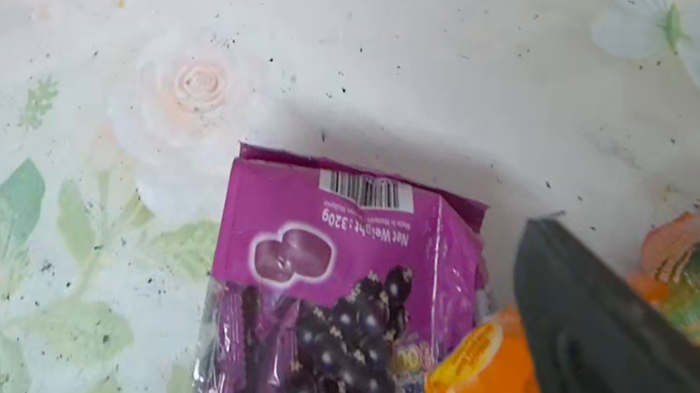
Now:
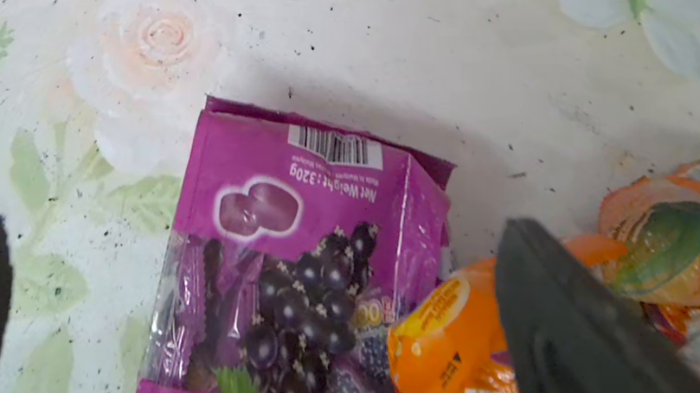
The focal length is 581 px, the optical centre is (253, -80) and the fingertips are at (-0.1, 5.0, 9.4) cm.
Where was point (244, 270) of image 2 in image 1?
[281, 316]
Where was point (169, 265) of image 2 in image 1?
[209, 312]
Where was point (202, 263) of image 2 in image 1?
[240, 309]
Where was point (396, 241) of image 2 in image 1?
[431, 285]
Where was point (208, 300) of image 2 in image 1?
[248, 346]
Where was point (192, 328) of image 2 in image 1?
[233, 375]
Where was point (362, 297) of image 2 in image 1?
[399, 342]
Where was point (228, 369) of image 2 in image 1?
out of view
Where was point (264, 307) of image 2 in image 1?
[302, 353]
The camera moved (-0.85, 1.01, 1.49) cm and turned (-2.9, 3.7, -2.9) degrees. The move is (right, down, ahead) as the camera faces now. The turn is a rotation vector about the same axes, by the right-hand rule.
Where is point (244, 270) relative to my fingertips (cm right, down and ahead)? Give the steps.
Match in image 1: (281, 316)
Lens distortion: small, but non-square pixels can throw off triangulation
Depth: about 25.1 cm
Right of the camera: about -0.4 cm
Down from the camera: about 14.1 cm
Offset = (right, down, depth) - fingertips = (-0.4, 14.1, 25.1) - (-0.1, 5.0, 9.4) = (-0.3, 9.1, 15.7) cm
Would closing now pinch that exact spot? no
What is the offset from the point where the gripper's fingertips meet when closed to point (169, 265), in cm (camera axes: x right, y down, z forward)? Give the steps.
Match in image 1: (209, 312)
Lens distortion: small, but non-square pixels can throw off triangulation
Depth: about 25.2 cm
Right of the camera: about -3.7 cm
Down from the camera: about 14.0 cm
Offset = (right, down, depth) - fingertips = (-3.7, 14.0, 25.2) - (-0.1, 5.0, 9.4) = (-3.6, 9.0, 15.8) cm
Would closing now pinch that exact spot? no
